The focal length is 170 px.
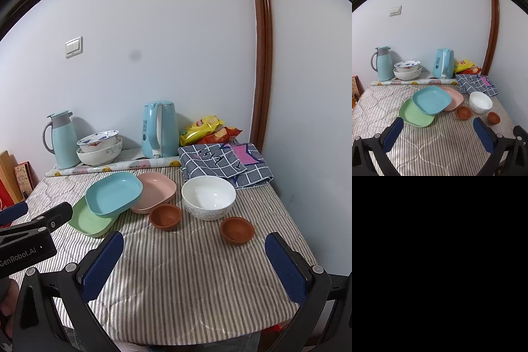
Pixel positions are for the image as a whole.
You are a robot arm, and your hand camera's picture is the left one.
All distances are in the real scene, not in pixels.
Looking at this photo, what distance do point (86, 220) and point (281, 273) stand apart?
1.401 ft

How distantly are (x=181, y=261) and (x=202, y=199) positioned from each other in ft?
0.536

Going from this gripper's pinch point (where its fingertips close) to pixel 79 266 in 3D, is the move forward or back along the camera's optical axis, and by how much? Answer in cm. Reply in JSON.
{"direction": "back", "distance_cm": 5.8}

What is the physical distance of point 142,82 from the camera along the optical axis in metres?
0.595

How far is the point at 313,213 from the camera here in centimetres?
37.6

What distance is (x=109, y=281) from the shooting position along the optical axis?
252mm

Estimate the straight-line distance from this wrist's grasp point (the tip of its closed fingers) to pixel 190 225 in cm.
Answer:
24.4

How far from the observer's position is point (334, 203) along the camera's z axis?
29.1 centimetres

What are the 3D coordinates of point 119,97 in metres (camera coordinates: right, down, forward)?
(-0.245, -0.329, 0.620)

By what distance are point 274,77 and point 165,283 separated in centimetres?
76.7

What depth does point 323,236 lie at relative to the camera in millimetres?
322

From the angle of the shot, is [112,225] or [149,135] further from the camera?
[149,135]

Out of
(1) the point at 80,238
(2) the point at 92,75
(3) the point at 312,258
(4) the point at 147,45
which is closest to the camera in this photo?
(3) the point at 312,258

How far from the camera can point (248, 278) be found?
23.9 cm

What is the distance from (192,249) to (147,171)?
0.324 metres

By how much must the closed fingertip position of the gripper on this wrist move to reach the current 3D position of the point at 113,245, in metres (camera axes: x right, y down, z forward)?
(-0.056, 0.001, -0.030)

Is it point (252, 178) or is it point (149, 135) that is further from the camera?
point (149, 135)

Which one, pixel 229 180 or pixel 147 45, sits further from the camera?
pixel 147 45

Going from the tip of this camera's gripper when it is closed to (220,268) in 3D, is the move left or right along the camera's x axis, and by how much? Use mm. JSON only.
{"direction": "right", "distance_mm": 63}

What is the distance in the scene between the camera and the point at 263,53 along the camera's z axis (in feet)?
1.579

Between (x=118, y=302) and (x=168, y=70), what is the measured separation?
73.7 centimetres

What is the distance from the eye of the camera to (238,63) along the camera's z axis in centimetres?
55.2

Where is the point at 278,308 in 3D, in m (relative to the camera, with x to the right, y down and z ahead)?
(0.169, 0.228, 0.175)

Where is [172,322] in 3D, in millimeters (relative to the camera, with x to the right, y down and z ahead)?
(-13, 230, 188)

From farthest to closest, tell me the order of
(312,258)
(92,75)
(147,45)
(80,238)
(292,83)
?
1. (92,75)
2. (147,45)
3. (292,83)
4. (80,238)
5. (312,258)

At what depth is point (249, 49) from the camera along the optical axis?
20.05 inches

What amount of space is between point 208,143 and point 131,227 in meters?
0.394
